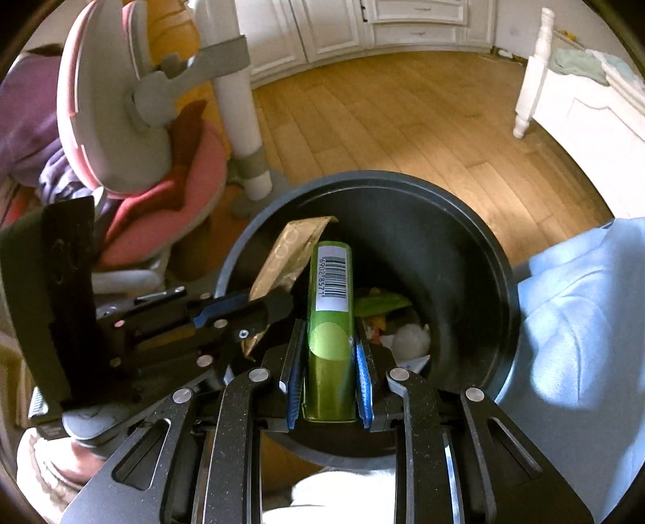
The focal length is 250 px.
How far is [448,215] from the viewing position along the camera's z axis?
23.2 centimetres

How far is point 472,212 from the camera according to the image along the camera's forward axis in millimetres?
213

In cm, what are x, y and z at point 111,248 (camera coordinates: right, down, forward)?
(-43.2, -4.1, 37.1)

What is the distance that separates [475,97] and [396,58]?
2.243 ft

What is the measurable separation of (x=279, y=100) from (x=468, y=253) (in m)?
1.404

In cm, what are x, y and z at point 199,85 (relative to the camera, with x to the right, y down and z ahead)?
(-22.6, -33.4, 32.3)

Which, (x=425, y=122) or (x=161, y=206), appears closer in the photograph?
(x=161, y=206)

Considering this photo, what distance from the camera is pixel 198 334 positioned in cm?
11.1

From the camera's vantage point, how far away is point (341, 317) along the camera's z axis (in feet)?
0.345

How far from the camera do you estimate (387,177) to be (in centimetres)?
24.7

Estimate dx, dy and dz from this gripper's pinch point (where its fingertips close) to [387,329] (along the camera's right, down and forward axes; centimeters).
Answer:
(11.9, 7.9, 31.9)

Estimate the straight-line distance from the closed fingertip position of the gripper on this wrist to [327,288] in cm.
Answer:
3.2

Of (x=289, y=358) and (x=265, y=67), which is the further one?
(x=265, y=67)

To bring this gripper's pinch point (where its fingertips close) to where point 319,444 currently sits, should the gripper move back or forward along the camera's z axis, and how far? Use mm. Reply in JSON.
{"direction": "forward", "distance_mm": 37}

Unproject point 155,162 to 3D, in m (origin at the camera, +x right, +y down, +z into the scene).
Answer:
(-0.306, -0.193, 0.350)

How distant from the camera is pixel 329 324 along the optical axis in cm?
10.4

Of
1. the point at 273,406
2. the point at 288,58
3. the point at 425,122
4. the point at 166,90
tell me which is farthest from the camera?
the point at 288,58

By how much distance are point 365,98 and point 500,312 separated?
1.245 m

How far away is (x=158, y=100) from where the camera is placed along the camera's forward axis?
0.263 meters

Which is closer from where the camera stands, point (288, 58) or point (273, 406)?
point (273, 406)

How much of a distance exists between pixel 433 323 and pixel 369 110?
3.371ft

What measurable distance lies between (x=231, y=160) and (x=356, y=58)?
1.496 meters

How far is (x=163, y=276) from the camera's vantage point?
1.477 ft

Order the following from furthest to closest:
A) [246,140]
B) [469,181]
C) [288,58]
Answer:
[288,58] > [469,181] > [246,140]

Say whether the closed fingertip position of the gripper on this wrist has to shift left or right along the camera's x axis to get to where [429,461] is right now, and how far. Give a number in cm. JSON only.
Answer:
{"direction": "right", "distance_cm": 2.5}

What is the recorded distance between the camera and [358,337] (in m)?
0.105

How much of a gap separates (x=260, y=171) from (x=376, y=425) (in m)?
0.638
